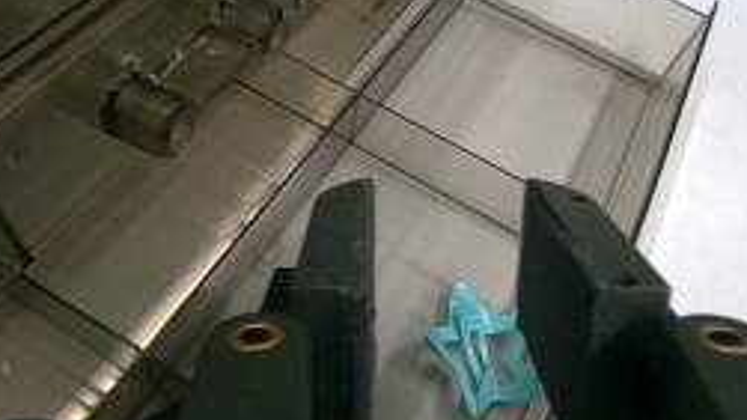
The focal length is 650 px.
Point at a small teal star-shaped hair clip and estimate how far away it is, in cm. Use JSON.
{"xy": [474, 326], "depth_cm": 13.6}
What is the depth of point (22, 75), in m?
0.077
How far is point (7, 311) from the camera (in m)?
0.124
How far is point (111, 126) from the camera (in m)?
0.093
